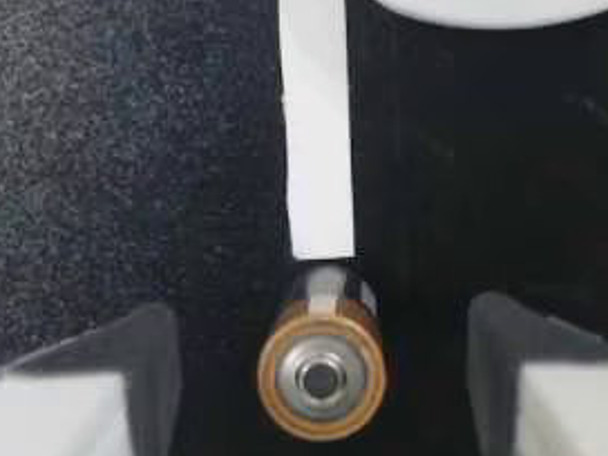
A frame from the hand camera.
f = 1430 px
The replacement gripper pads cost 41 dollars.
(1) Distance of the point at 200,148 relative to the thin white strip at 311,92?
Solution: About 1.7 cm.
(2) Quick one: depth of the point at 363,88?
Solution: About 20.0 cm.
(3) Camera-to-point at 200,148 range?
Solution: About 20.1 cm.
(4) Estimate the camera's range to the point at 589,327.
Solution: About 20.1 cm.
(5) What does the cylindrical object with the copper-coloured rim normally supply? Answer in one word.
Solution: Electricity
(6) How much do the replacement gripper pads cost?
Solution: The replacement gripper pads cost 41 dollars.
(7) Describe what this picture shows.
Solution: A battery with a copper-coloured rim lies between two gripper fingers on a dark surface, with a white strip beyond it and part of a rounded white object at the top edge.
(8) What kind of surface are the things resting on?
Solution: A dark, speckled surface
